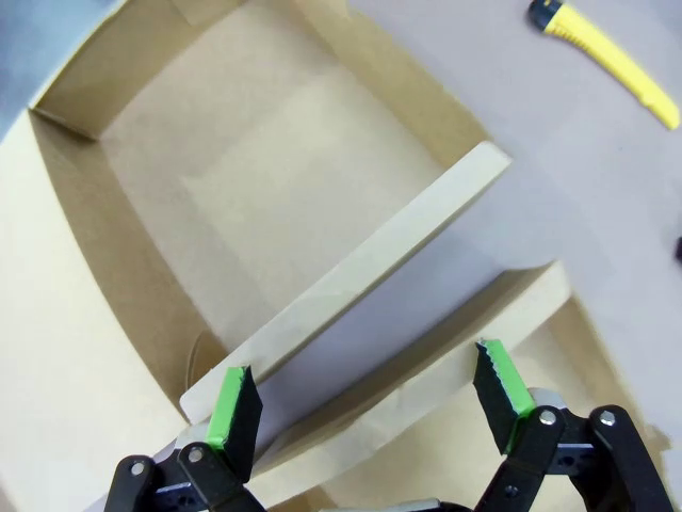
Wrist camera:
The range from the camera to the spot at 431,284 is 9.2 inches.
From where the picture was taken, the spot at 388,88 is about 8.1 inches away.
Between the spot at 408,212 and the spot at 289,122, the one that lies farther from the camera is the spot at 289,122.
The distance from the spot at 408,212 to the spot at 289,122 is 5.5 inches.
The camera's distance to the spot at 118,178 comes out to 10.2 inches.
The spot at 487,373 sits 4.8 inches from the camera.
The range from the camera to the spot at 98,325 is 6.4 inches.
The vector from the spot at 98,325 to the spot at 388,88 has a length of 7.9 inches.
